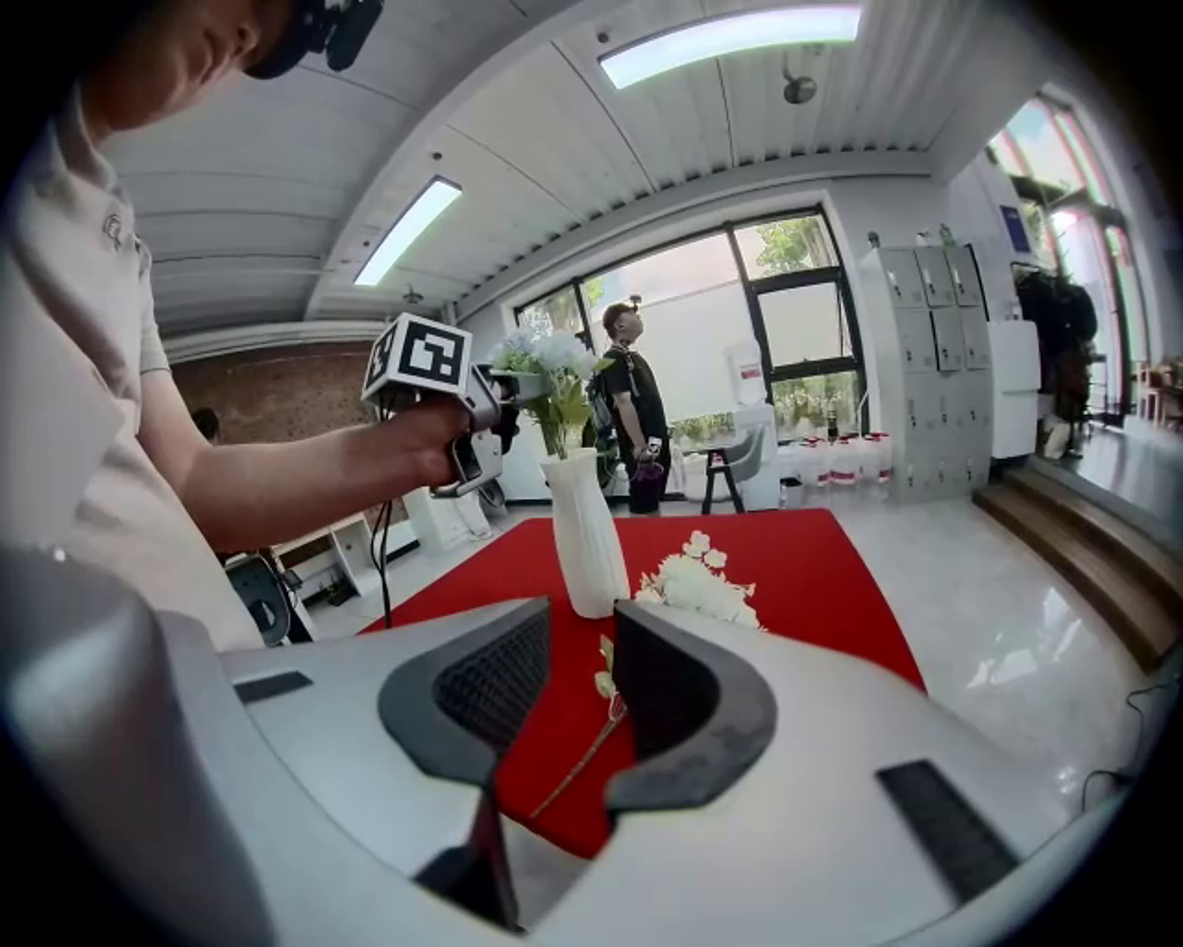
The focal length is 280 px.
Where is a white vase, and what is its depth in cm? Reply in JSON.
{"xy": [586, 539], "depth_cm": 35.6}
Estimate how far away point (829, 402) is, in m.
2.143
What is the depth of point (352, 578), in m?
1.936
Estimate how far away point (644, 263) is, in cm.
252.8
